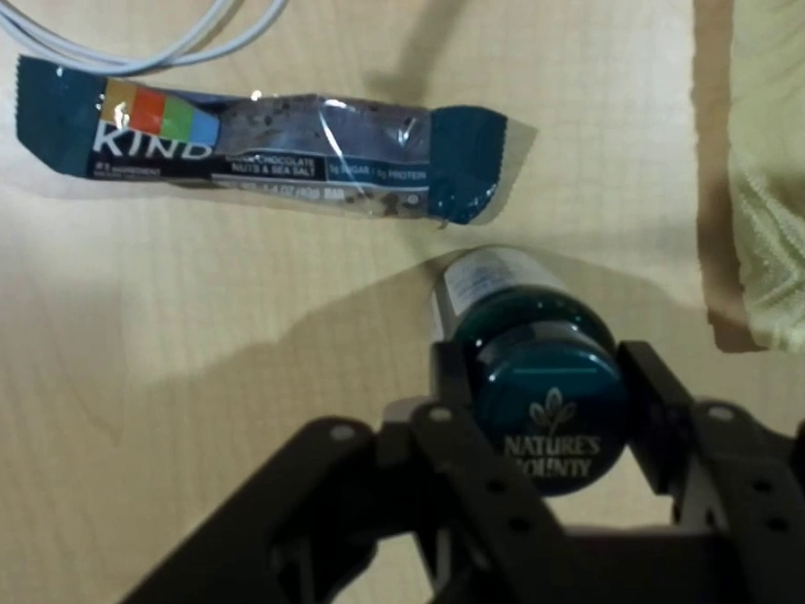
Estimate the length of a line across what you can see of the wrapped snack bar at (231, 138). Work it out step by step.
Actual span: about 15.5 cm
Opposite edges: (14, 114), (504, 170)
Span in the image = sqrt((504 - 14)^2 + (170 - 114)^2) = 493 px
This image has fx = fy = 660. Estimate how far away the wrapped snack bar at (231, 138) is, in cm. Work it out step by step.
Distance from the camera = focal length * actual span / span in the image = 660 * 15.5 / 493 = 20.8 cm
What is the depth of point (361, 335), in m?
0.263
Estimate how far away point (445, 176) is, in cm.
23.7
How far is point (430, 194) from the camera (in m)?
0.241
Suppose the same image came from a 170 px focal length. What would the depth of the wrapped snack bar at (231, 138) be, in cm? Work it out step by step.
Distance from the camera = focal length * actual span / span in the image = 170 * 15.5 / 493 = 5.3 cm
